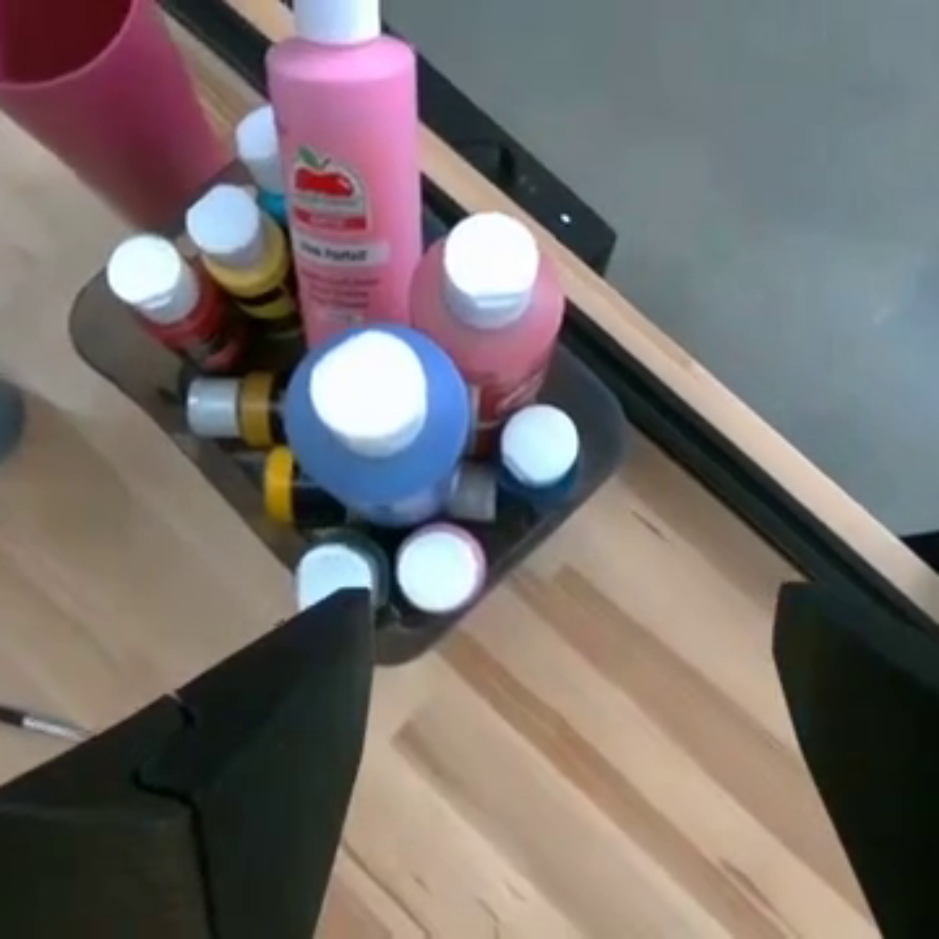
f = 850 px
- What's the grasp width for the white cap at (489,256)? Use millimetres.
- 27 mm
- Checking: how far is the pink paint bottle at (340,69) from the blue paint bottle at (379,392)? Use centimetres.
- 13.3 cm
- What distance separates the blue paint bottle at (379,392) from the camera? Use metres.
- 0.200 m
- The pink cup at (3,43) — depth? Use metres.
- 0.327 m
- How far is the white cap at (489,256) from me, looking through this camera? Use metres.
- 0.241 m
